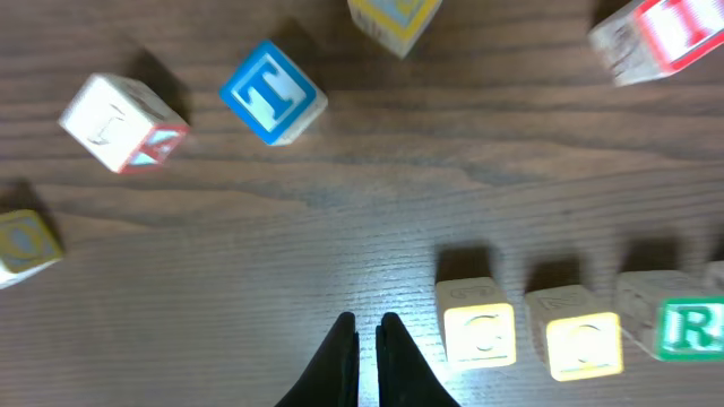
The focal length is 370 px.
**Question:** Who's closer to the camera, the point at (647, 379) or the point at (253, 84)?
[a] the point at (253, 84)
[b] the point at (647, 379)
**Answer:** a

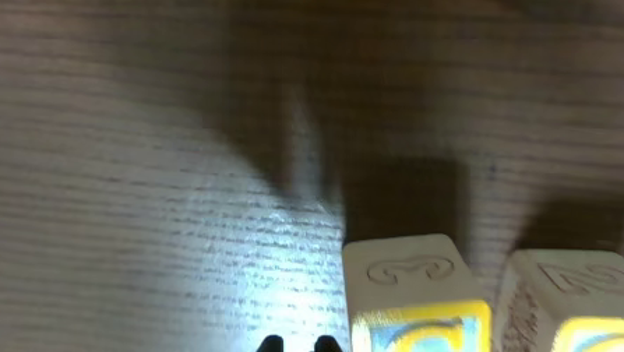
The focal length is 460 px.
**Question:** Who's closer to the camera, the point at (131, 285) or the point at (36, 30)?
[a] the point at (131, 285)
[b] the point at (36, 30)
**Answer:** b

